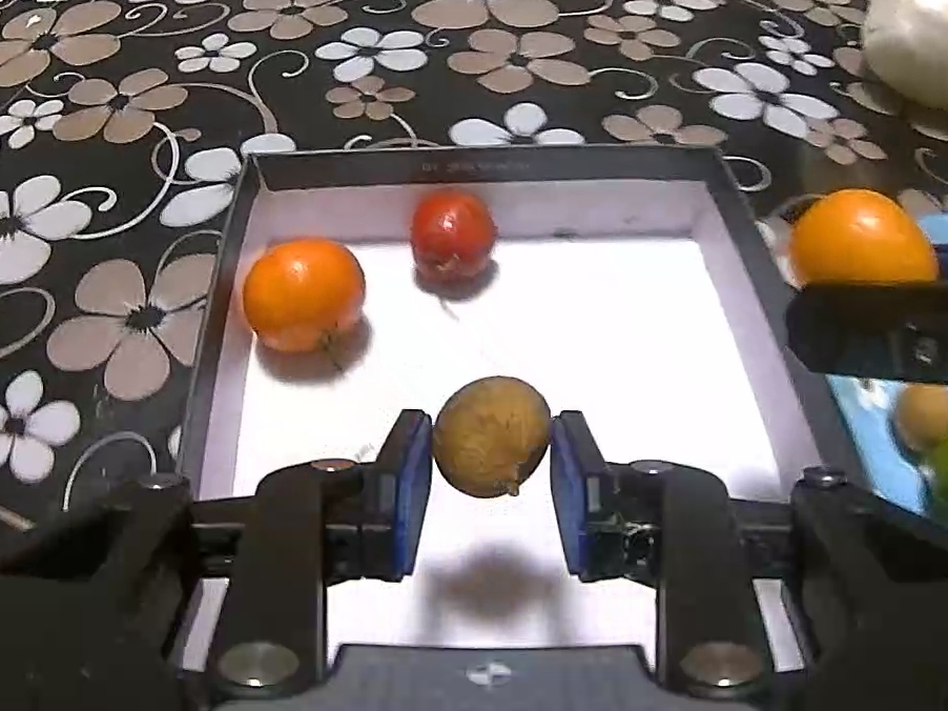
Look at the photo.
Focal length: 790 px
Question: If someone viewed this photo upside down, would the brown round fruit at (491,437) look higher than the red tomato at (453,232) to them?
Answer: yes

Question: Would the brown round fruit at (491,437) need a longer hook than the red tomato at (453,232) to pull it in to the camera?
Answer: no

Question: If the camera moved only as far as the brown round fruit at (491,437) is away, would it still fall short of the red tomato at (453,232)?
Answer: yes

